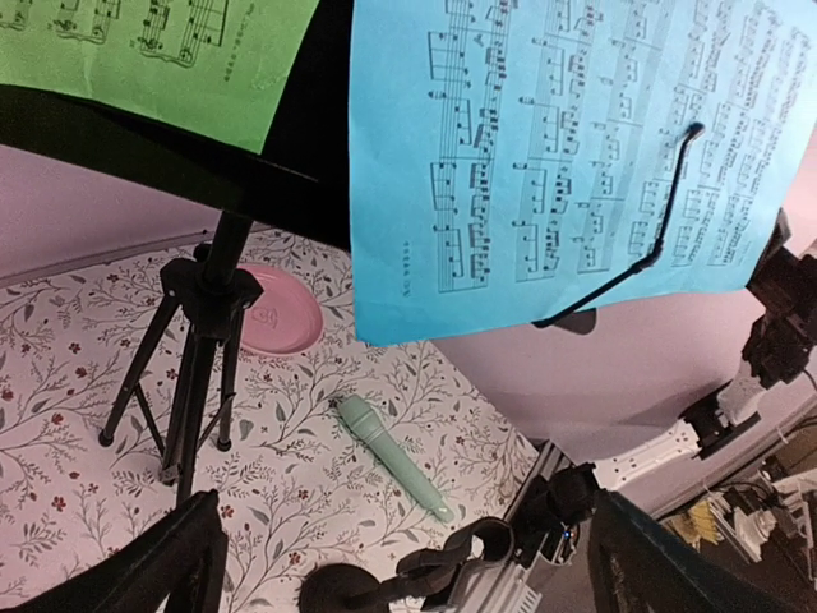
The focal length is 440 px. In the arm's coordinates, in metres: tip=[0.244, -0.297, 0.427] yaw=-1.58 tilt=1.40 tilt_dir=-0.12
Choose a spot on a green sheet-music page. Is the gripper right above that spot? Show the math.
Green sheet-music page: at (202, 67)
Going straight down, the gripper lands: below the image
Offset right in the image ≈ -0.108 m
Offset up in the image ≈ 0.110 m
Image right, in the arm's axes = (cos(yaw), sin(yaw)) = (cos(-1.58), sin(-1.58)) = (-0.009, -1.000)
Image up, in the arm's axes = (-sin(yaw), cos(yaw)) = (1.000, -0.009)
Move = offset right × image right + offset up × image up = -0.108 × (-0.009, -1.000) + 0.110 × (1.000, -0.009) = (0.111, 0.107) m
New position = tip + move = (0.244, -0.297) + (0.111, 0.107) = (0.355, -0.190) m
Distance to move = √(0.111² + 0.107²) = 0.154 m
Lined up (within 0.02 m)? 0.154 ≥ 0.02, so no
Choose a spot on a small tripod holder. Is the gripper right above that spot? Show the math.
Small tripod holder: at (213, 293)
Going straight down, the gripper lands: below the image
Offset right in the image ≈ -0.075 m
Offset up in the image ≈ 0.156 m
Image right, in the arm's axes = (cos(yaw), sin(yaw)) = (cos(-1.58), sin(-1.58)) = (-0.009, -1.000)
Image up, in the arm's axes = (-sin(yaw), cos(yaw)) = (1.000, -0.009)
Move = offset right × image right + offset up × image up = -0.075 × (-0.009, -1.000) + 0.156 × (1.000, -0.009) = (0.157, 0.074) m
New position = tip + move = (0.244, -0.297) + (0.157, 0.074) = (0.401, -0.223) m
Distance to move = √(0.157² + 0.074²) = 0.174 m
Lined up (within 0.02 m)? 0.174 ≥ 0.02, so no
